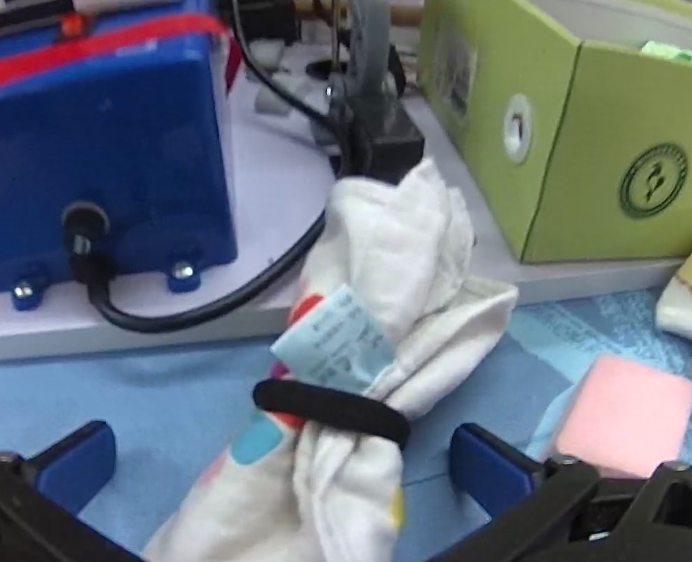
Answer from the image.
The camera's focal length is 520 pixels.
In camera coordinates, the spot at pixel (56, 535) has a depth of 61 millimetres.
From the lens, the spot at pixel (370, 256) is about 141 millimetres away.
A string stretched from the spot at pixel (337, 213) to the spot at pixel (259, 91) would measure 145 millimetres.
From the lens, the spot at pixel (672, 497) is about 79 millimetres away.
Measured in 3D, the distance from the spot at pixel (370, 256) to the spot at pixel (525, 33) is 103 millimetres.
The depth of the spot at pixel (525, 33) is 163 millimetres.
